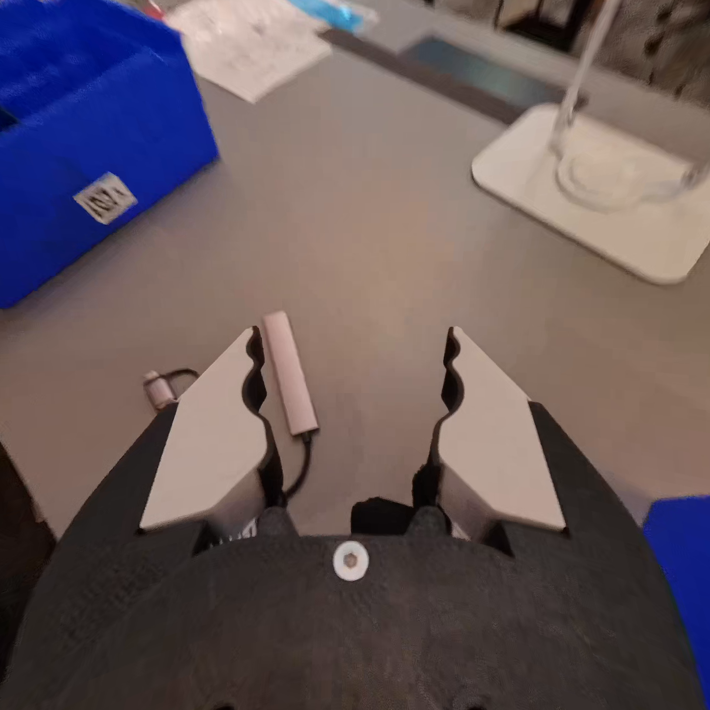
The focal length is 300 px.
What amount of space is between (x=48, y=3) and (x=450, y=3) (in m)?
2.631

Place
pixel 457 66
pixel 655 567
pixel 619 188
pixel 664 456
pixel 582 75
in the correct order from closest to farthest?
pixel 655 567 → pixel 664 456 → pixel 582 75 → pixel 619 188 → pixel 457 66

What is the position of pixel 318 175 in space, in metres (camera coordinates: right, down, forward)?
(-0.041, -0.202, 0.334)

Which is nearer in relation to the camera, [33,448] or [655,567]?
[655,567]

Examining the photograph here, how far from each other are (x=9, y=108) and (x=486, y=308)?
1.780 feet

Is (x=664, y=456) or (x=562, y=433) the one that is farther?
(x=664, y=456)

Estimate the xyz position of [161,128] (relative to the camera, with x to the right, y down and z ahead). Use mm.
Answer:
(-182, -214, 281)

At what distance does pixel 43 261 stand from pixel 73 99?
139mm

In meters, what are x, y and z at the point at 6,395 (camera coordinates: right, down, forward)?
(-0.283, 0.033, 0.242)

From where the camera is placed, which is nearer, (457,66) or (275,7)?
(457,66)

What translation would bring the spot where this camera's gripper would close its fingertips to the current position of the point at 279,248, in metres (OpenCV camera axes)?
(-0.076, -0.091, 0.144)

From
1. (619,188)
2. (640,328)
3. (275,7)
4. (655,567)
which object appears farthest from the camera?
(275,7)

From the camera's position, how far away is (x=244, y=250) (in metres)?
0.296

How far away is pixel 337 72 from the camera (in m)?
0.411

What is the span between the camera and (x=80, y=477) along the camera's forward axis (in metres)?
0.217

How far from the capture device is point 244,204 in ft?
1.049

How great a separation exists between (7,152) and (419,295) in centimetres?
32.1

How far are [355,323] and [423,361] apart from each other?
6.6 centimetres

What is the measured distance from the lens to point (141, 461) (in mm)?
70

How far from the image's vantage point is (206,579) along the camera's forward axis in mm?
47

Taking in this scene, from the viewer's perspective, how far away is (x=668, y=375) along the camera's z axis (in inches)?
9.31

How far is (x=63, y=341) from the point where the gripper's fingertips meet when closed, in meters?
0.277

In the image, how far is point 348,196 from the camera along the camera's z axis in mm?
321

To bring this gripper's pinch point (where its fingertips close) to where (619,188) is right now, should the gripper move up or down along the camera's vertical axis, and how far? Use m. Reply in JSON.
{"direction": "up", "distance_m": 0.153}

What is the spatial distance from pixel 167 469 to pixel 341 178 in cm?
34.5

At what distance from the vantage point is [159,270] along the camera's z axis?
288 mm

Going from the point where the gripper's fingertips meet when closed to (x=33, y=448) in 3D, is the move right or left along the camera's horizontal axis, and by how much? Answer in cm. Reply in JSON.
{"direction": "left", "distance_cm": 24.4}
